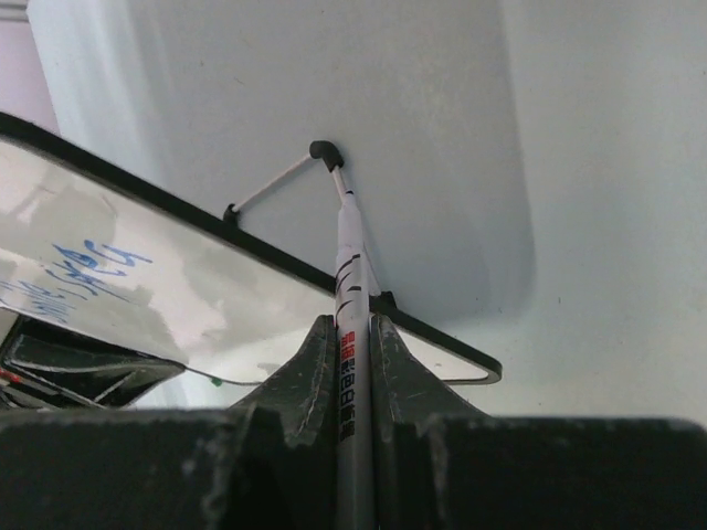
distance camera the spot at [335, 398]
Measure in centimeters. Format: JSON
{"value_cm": 8.3}

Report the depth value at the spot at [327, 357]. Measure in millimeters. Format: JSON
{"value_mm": 100}

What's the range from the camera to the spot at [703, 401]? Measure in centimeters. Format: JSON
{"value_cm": 16.9}

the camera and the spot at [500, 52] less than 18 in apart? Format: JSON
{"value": true}

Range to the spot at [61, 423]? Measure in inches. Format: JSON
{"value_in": 1.3}

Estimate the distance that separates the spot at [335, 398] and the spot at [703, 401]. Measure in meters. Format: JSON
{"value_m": 0.158}

